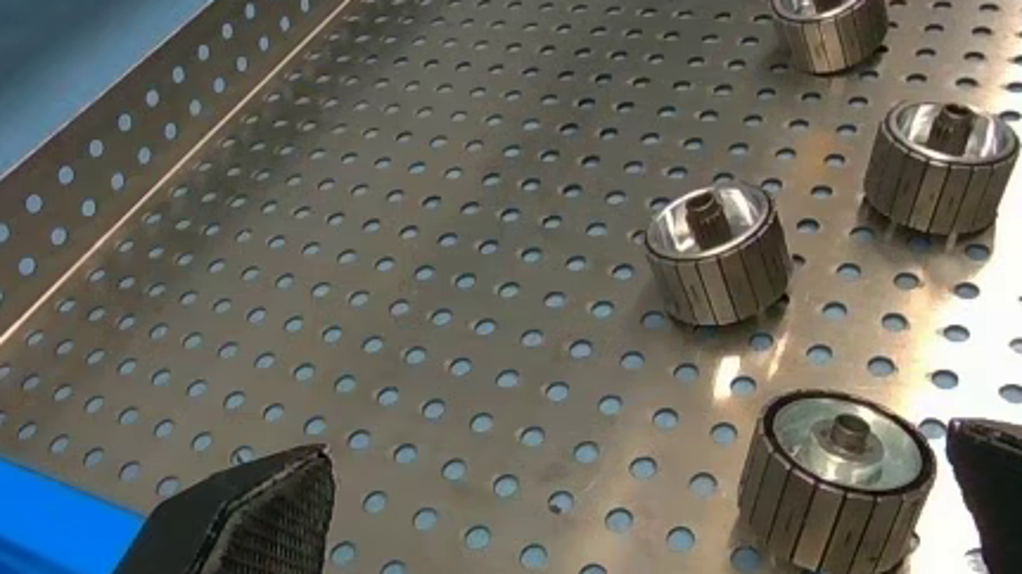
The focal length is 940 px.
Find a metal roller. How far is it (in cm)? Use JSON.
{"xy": [838, 477], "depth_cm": 18.8}
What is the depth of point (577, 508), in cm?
22.7
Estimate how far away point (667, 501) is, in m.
0.223
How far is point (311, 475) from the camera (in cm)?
9.8
